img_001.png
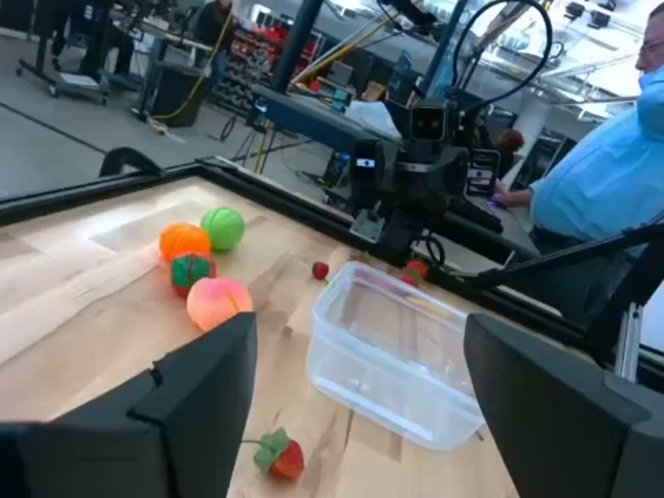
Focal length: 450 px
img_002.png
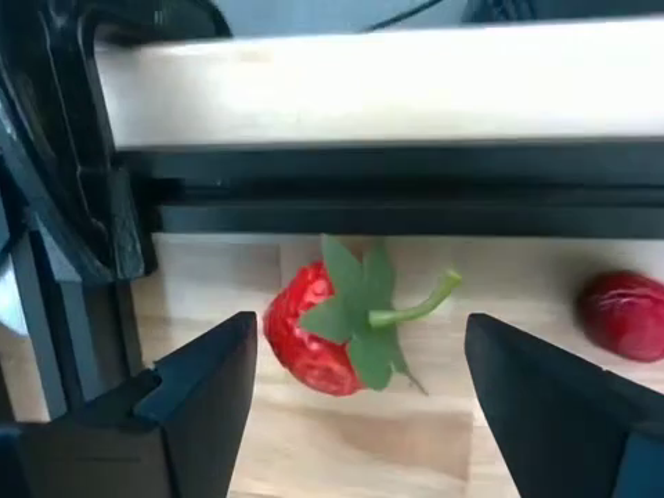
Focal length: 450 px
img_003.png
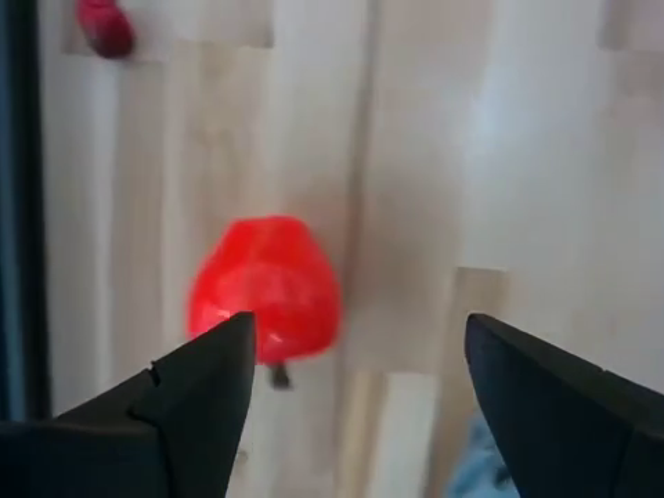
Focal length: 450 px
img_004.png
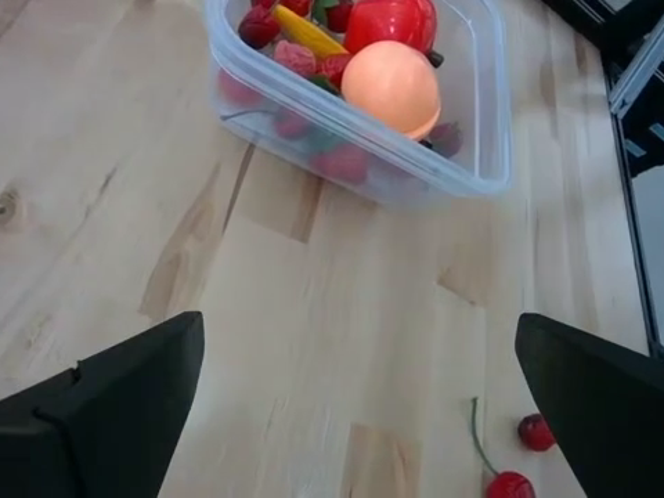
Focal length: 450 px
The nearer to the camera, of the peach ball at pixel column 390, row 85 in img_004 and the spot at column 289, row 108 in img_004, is the spot at column 289, row 108 in img_004.
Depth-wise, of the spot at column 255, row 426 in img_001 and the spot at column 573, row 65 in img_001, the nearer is the spot at column 255, row 426 in img_001.
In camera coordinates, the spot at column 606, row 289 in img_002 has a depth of 10.8 cm.
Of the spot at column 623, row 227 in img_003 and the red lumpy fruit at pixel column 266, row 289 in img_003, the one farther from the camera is the spot at column 623, row 227 in img_003.
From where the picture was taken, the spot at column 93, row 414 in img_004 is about 6.2 cm away.
